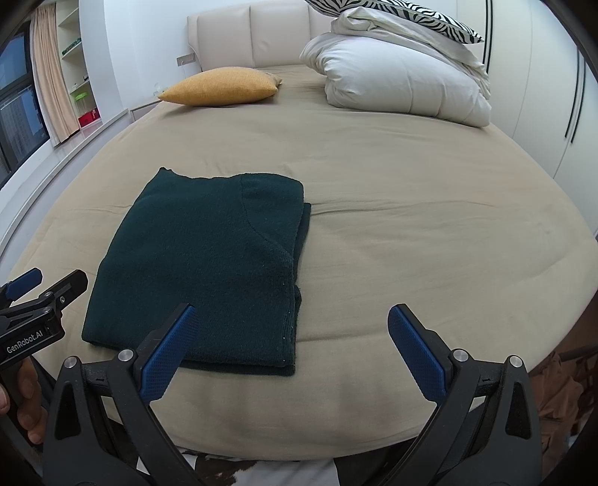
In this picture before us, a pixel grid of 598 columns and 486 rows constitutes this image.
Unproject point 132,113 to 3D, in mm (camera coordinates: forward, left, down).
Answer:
(1463, 1424, -1128)

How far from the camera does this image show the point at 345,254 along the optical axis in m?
0.24

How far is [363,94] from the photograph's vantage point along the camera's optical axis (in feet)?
1.67

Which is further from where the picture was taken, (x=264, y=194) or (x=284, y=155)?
(x=284, y=155)

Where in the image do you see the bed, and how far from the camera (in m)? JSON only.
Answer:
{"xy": [410, 232], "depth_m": 0.257}

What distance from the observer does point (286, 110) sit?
22.53 inches

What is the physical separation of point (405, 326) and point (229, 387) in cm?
14.6

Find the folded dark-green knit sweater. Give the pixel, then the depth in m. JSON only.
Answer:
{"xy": [201, 269], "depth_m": 0.200}

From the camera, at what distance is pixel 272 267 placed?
0.20 m

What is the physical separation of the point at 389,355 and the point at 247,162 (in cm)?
35.5

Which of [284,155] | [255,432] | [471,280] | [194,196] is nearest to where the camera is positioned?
[255,432]

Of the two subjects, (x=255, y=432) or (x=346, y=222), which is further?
(x=346, y=222)

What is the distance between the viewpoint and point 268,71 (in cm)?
128.3

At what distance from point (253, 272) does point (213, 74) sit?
2.530 feet

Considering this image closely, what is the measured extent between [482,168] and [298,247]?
1.566 ft

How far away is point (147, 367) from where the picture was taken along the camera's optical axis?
0.198ft

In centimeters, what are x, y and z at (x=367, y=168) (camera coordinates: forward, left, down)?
(35.4, -12.2, -11.7)

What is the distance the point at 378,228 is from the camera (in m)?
0.26

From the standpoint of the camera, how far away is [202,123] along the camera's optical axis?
21.80 inches
